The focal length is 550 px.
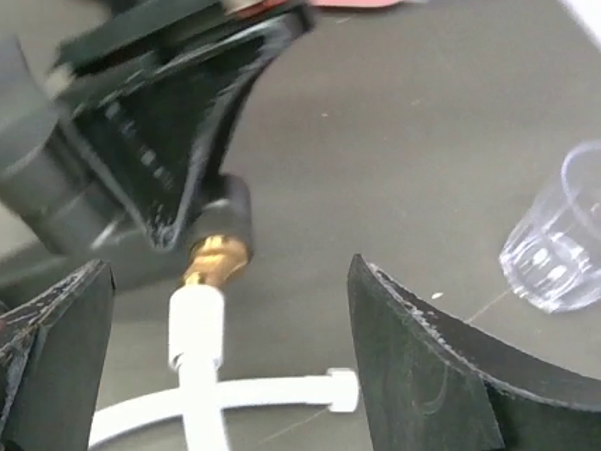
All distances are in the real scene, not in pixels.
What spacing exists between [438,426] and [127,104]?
17.9 cm

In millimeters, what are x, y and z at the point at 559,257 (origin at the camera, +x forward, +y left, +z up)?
(358, -159, -19)

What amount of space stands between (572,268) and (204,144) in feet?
0.822

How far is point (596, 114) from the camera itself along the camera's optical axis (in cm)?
53.4

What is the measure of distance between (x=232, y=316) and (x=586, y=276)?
0.217 meters

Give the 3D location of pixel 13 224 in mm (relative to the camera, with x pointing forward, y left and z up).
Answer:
(337, 184, 0)

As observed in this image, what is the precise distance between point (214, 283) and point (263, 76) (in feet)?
0.910

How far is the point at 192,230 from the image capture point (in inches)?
9.78

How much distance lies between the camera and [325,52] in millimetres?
496

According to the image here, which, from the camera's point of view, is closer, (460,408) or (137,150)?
(460,408)

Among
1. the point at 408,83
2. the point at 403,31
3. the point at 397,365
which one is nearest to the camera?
the point at 397,365

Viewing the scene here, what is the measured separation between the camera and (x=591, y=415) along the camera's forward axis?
0.058 m

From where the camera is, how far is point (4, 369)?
0.085m

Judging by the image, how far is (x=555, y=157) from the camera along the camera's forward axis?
1.597 ft

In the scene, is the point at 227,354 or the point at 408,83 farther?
the point at 408,83

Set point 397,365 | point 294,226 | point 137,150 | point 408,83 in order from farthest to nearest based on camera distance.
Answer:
point 408,83 → point 294,226 → point 137,150 → point 397,365

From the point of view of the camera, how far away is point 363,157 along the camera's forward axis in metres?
0.438

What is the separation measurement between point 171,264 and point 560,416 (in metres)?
0.228

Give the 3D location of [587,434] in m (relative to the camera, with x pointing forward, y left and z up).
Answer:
(0.059, -0.029, -0.021)

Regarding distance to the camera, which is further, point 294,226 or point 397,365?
point 294,226

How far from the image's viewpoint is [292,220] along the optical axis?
38.9cm

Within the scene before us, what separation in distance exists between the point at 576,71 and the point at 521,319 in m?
0.306

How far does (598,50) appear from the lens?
0.596 meters
